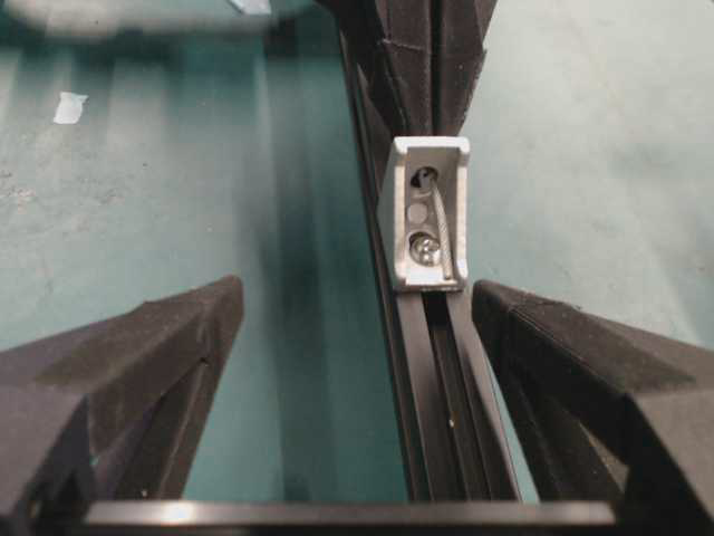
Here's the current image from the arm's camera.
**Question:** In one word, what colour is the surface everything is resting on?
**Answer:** Green

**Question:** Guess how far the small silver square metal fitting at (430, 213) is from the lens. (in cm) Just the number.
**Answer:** 18.6

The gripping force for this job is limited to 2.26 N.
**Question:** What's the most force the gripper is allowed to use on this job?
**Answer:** 2.26 N

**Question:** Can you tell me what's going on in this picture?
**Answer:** A long black rail lies across a worn surface, with a small silver metal fitting on it that has a screw and what looks like a short piece of wire inside. Two dark gripper fingers reach in from the left and right, and a dark part sits just behind the fitting.

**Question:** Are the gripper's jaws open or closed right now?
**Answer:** Open

